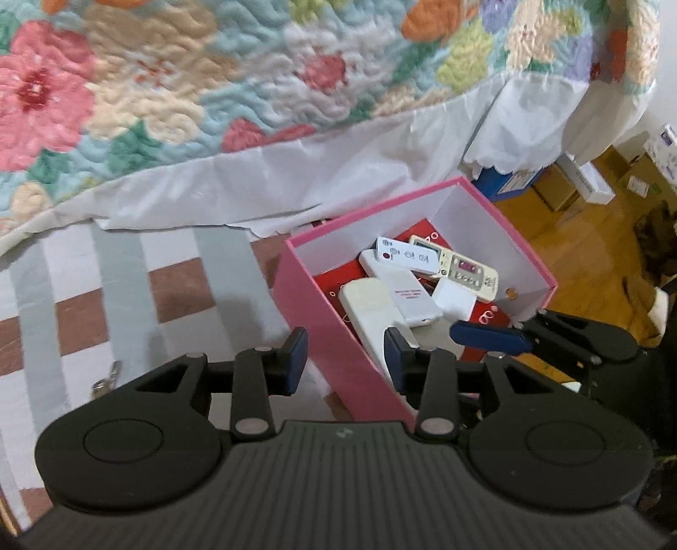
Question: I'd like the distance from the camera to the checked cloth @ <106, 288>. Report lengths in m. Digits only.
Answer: 0.294

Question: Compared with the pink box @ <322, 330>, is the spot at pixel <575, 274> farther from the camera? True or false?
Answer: True

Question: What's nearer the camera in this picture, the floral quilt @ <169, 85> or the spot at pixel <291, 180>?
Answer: floral quilt @ <169, 85>

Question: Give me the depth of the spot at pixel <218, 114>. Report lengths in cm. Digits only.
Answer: 27.2

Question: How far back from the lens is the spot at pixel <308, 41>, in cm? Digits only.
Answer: 22.1

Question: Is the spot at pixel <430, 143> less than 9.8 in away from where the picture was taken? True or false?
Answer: False

